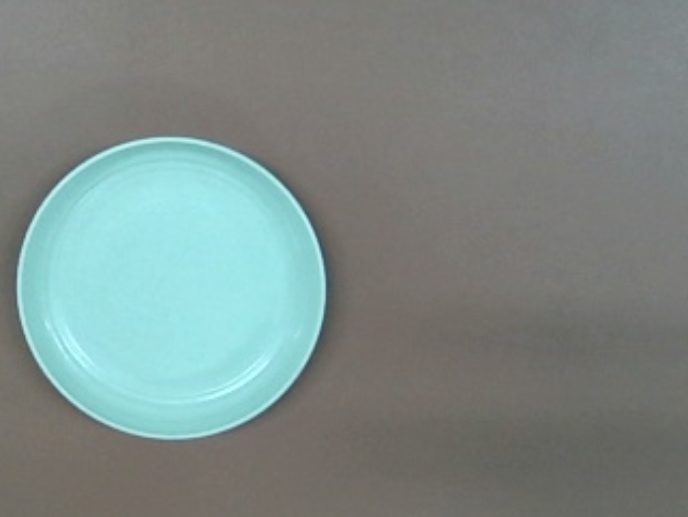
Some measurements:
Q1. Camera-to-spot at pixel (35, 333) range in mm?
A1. 521 mm

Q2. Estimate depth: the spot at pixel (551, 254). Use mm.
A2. 576 mm

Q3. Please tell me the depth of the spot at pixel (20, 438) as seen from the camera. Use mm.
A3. 553 mm

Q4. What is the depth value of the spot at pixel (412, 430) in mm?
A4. 585 mm

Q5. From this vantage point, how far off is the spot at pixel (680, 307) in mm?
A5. 594 mm

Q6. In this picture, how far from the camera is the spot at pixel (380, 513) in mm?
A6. 593 mm

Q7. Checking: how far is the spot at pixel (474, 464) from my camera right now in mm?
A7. 595 mm

